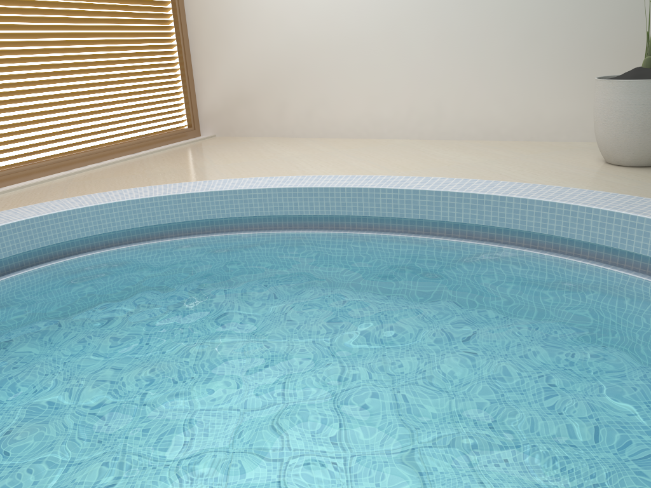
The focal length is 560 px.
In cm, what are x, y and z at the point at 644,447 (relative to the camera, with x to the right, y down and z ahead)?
(100, 64, 177)

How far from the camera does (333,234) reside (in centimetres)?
394

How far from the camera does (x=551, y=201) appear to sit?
3.24 m

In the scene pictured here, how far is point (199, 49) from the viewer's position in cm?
679

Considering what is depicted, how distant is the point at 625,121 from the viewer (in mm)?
4085

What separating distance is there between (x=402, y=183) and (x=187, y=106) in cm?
408

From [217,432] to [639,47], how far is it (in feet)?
16.1

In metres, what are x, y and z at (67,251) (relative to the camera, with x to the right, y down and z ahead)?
(-1.74, 0.05, 3.81)

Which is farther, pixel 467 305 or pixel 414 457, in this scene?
pixel 467 305

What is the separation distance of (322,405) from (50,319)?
5.37 feet

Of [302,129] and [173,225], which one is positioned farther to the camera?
[302,129]

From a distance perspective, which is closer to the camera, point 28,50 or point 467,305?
point 467,305

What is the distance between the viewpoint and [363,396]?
211 centimetres

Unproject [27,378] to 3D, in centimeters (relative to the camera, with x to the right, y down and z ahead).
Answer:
(-125, 56, 236)

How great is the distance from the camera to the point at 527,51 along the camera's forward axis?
5.29 meters

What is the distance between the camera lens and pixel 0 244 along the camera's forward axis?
3.41m

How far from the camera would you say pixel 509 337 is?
246 cm

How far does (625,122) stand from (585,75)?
1.27m

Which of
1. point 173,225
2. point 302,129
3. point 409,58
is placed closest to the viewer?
point 173,225

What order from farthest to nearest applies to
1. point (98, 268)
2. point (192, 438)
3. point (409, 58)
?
1. point (409, 58)
2. point (98, 268)
3. point (192, 438)

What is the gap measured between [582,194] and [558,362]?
145 centimetres

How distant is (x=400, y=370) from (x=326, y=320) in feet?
1.82

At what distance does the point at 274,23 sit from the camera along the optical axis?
6.28 metres
